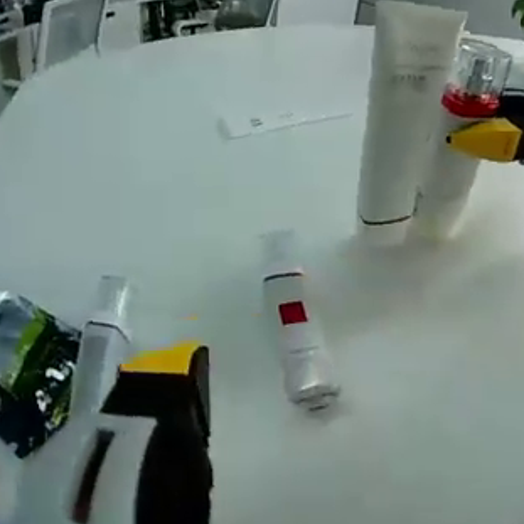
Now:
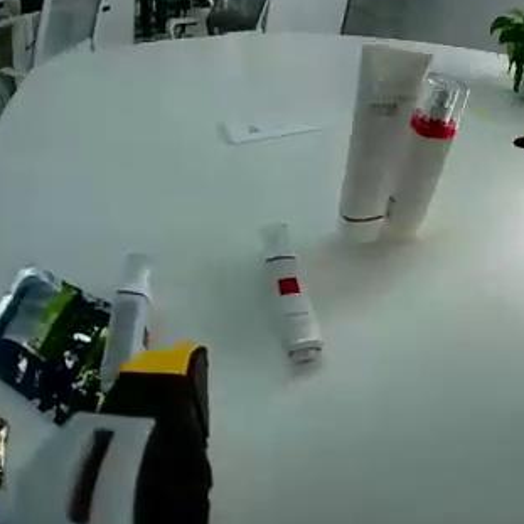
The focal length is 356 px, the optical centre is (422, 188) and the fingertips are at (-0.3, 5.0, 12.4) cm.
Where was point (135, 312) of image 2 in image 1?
[105, 348]
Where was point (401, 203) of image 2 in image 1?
[431, 198]
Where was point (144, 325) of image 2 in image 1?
[117, 362]
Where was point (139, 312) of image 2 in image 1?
[109, 348]
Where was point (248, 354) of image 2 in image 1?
[245, 396]
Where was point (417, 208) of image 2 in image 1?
[450, 205]
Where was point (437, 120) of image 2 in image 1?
[473, 95]
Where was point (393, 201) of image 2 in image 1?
[421, 196]
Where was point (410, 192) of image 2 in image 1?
[441, 185]
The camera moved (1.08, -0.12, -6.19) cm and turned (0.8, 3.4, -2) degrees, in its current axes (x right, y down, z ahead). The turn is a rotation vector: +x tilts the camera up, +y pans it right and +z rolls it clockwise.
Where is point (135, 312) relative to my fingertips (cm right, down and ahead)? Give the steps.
Same point in image 1: (105, 348)
Lens distortion: too large to triangulate
Depth: about 17.5 cm
Right of the camera: about -19.8 cm
Down from the camera: about 8.6 cm
Offset = (right, down, depth) - fingertips = (-19.8, 8.6, 17.5) - (-0.3, 5.0, 12.4) = (-19.5, 3.6, 5.1) cm
Would closing now pinch that exact spot? no
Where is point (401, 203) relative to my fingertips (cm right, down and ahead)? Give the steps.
Same point in image 1: (431, 198)
Lens distortion: small
With the camera's turn undone = (431, 198) rotated by (-0.8, -3.4, 2) degrees = (409, 203)
Parallax in x = 409 - 401 = 8 px, too small to triangulate
Depth: about 33.9 cm
Right of the camera = (x - centre x) * depth / focal length = (401 - 422) * 33.9 / 356 = -2.0 cm
Down from the camera = (y - centre y) * depth / focal length = (203 - 188) * 33.9 / 356 = 1.4 cm
Offset = (right, down, depth) - fingertips = (-2.0, 1.4, 33.9) - (-0.3, 5.0, 12.4) = (-1.7, -3.6, 21.5) cm
Would closing now pinch that exact spot? no
